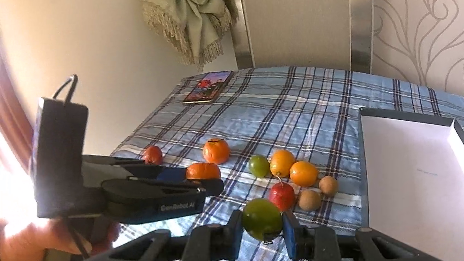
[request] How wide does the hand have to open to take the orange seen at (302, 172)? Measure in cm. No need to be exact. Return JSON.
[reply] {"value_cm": 3}
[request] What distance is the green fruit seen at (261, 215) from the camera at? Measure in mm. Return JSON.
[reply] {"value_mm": 136}
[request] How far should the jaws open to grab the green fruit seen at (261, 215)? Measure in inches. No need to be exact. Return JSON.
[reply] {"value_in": 1}
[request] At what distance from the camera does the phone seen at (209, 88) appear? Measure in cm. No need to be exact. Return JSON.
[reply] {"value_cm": 55}
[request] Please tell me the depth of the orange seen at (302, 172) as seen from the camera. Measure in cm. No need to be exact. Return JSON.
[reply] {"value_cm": 28}
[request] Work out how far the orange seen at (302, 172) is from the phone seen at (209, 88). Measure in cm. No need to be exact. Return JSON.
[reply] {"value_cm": 37}
